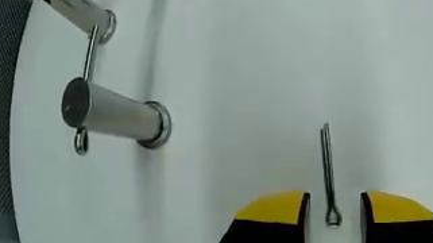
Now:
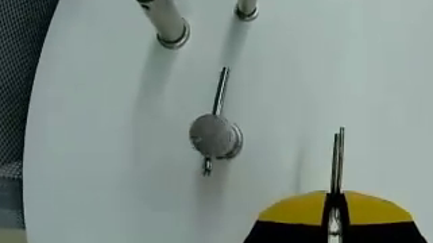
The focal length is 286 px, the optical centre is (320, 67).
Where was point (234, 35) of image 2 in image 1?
[156, 12]
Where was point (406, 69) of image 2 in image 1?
out of view
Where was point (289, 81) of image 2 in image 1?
[218, 42]
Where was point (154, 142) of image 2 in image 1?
[97, 144]
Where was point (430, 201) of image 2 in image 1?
out of view
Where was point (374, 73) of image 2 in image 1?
[326, 6]
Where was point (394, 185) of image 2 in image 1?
[389, 148]
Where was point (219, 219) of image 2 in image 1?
[166, 223]
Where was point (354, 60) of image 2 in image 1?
out of view
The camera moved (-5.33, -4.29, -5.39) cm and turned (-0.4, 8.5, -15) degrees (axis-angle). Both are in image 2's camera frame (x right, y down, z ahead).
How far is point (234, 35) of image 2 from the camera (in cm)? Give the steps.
Match in image 1: (156, 12)
Lens distortion: too large to triangulate
Estimated depth ≈ 19.9 cm
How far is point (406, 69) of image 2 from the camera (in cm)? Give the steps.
Match in image 1: out of view, so can't triangulate
Estimated depth ≈ 22.9 cm
